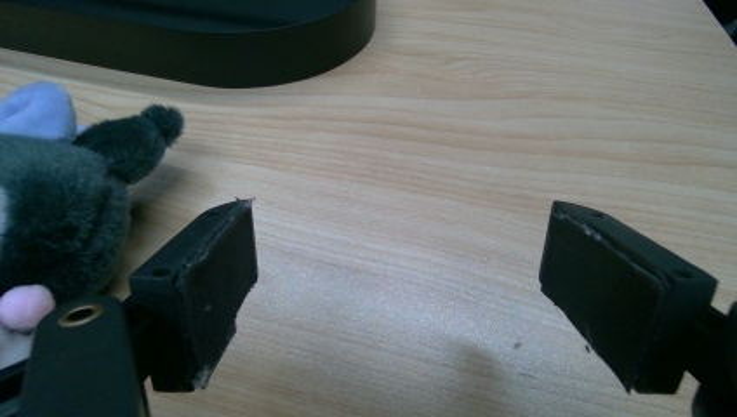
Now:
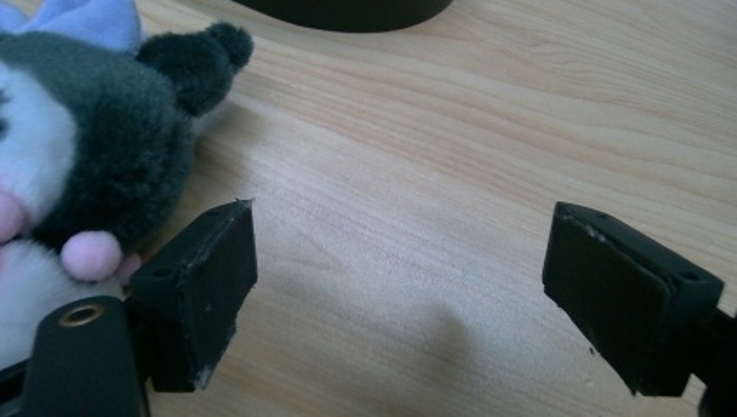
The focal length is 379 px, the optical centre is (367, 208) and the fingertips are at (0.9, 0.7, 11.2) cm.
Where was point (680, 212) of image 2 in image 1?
[601, 178]
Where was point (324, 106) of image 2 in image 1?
[251, 147]
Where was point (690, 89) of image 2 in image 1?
[601, 72]
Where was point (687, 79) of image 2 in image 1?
[597, 65]
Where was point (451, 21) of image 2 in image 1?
[366, 59]
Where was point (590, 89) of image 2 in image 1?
[502, 89]
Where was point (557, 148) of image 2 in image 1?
[472, 144]
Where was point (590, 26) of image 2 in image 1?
[498, 40]
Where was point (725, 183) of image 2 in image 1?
[644, 145]
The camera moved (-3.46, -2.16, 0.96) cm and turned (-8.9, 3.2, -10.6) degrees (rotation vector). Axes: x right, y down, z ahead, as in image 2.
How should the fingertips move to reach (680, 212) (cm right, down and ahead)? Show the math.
Same point in image 1: (601, 178)
Lens distortion: small
Corrected for the turn = (601, 178) rotated by (8.9, -3.2, 10.6) degrees = (583, 161)
Shift in x = 583 - 680 = -97 px
Pixels from centre = 583 - 367 = 216 px
Depth = (focal length · move right - pixels from centre · move ahead) / shift = (379 · (-3.46) - 216 · 0.96) / (-97) = (-1311.34 - 207.36) / (-97) = -1518.7 / (-97) = 15.7 cm
Right of the camera = (x - centre x) · depth / focal length = (680 - 367) · 15.7 / 379 = 13.0 cm
Down from the camera = (y - centre y) · depth / focal length = (212 - 208) · 15.7 / 379 = 0.2 cm
From the fingertips = (right, down, depth) - fingertips = (13.0, 0.2, 15.7) - (0.9, 0.7, 11.2) = (12.1, -0.5, 4.5) cm
Between the fingers? no
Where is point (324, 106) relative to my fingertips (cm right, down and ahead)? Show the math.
Same point in image 1: (251, 147)
Lens distortion: small
Corrected for the turn = (251, 147) rotated by (8.9, -3.2, 10.6) degrees = (242, 59)
Shift in x = 242 - 324 = -82 px
Pixels from centre = 242 - 367 = -125 px
Depth = (focal length · move right - pixels from centre · move ahead) / shift = (379 · (-3.46) - (-125) · 0.96) / (-82) = (-1311.34 - (-120)) / (-82) = -1191.34 / (-82) = 14.5 cm
Right of the camera = (x - centre x) · depth / focal length = (324 - 367) · 14.5 / 379 = -1.6 cm
Down from the camera = (y - centre y) · depth / focal length = (106 - 208) · 14.5 / 379 = -3.9 cm
From the fingertips = (right, down, depth) - fingertips = (-1.6, -3.9, 14.5) - (0.9, 0.7, 11.2) = (-2.5, -4.6, 3.3) cm
Between the fingers? no
